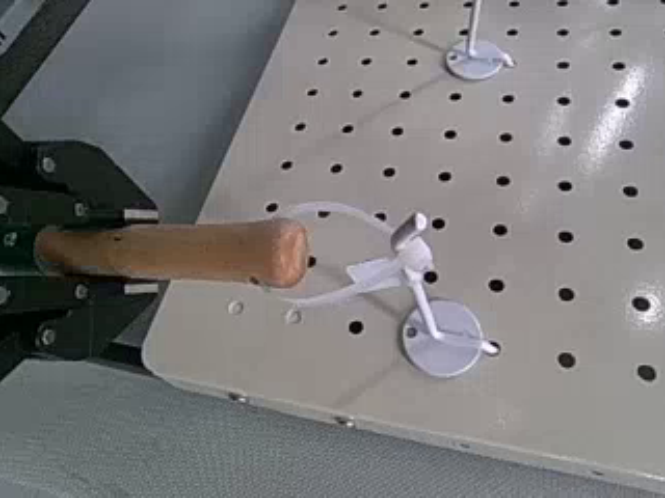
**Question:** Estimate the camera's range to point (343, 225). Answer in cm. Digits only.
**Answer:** 22.5

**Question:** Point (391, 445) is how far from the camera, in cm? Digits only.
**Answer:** 20.5

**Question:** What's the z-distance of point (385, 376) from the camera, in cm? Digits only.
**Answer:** 18.5

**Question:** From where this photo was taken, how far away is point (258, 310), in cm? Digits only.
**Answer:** 21.0

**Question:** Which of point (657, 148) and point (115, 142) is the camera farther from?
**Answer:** point (115, 142)

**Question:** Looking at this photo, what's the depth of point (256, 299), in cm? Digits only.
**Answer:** 21.3

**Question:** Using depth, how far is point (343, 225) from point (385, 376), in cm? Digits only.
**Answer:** 7.8

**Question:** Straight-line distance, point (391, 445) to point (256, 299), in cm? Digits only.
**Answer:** 9.2

